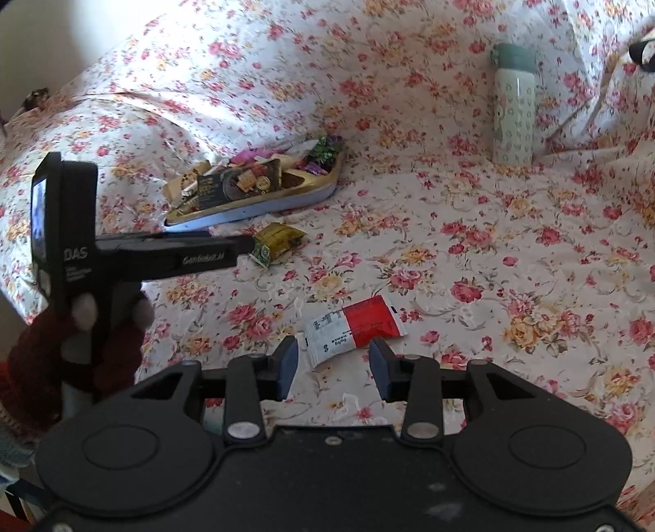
Please tell me the depth of the point at (308, 96) as seen from the camera. Use inches. Digits only.
18.0
Please tell me the depth of the point at (200, 182) as seen from the camera. Use inches. Digits only.
16.6
Please tell me the depth of the point at (578, 246) as seen from the camera. Use inches. Digits only.
9.4
Please tell me the depth of the point at (438, 145) as seen from the camera. Use inches. Digits only.
18.6
Please tell me the depth of the point at (345, 347) as seen from the camera. Use inches. Digits only.
8.9
